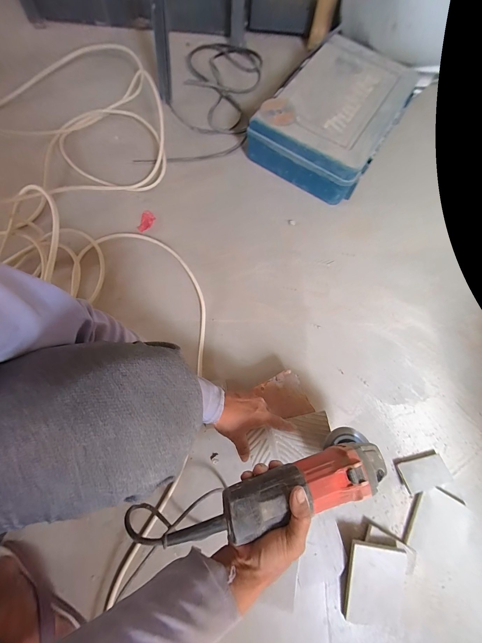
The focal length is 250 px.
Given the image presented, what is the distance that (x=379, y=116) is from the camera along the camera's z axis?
0.630 meters

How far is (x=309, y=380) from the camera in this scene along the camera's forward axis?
1.779 ft

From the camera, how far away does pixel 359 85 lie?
2.188ft

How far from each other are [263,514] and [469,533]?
46.3cm

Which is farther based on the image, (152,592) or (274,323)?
(274,323)

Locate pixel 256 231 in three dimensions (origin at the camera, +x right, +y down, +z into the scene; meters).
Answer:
(0.040, -0.229, 0.639)

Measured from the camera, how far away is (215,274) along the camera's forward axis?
60.3 cm

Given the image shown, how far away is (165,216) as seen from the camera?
641 mm

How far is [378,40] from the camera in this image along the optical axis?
0.669 meters

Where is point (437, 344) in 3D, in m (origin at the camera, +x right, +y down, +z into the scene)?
(0.453, 0.054, 0.577)

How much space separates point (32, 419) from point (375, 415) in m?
0.572

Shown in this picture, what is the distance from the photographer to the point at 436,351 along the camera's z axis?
1.878 feet

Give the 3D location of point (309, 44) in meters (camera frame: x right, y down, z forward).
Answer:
(0.234, -0.944, 0.855)

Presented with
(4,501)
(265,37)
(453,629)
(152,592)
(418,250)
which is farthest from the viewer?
(265,37)

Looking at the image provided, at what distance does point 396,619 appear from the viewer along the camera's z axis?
42.3cm

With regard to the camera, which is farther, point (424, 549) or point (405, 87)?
point (405, 87)

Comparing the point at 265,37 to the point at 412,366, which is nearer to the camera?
the point at 412,366

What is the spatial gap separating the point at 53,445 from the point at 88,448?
0.024m

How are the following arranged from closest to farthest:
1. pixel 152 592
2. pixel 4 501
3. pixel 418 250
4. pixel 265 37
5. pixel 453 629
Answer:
pixel 4 501, pixel 152 592, pixel 453 629, pixel 418 250, pixel 265 37

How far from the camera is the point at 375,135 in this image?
640 mm

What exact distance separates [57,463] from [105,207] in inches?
25.63

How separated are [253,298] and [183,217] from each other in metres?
0.278

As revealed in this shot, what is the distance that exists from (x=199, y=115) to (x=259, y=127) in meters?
0.325
